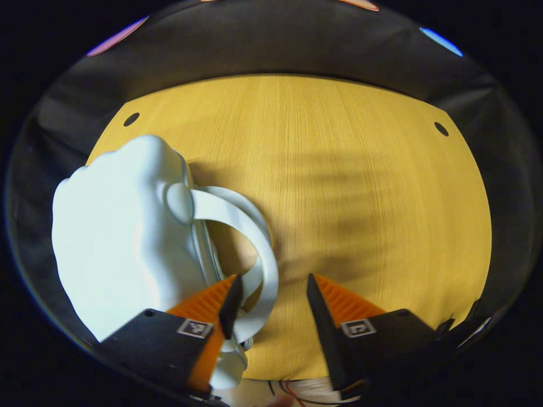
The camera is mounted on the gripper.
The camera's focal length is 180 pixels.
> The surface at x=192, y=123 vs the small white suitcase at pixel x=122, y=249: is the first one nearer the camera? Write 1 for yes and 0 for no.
0
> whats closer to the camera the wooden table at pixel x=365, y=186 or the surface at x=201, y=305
The surface at x=201, y=305
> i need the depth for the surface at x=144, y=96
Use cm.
About 32.0cm
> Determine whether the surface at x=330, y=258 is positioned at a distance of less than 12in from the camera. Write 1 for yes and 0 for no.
1
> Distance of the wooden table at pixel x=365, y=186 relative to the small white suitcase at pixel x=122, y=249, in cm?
About 30.7cm
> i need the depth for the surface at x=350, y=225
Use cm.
About 22.8cm
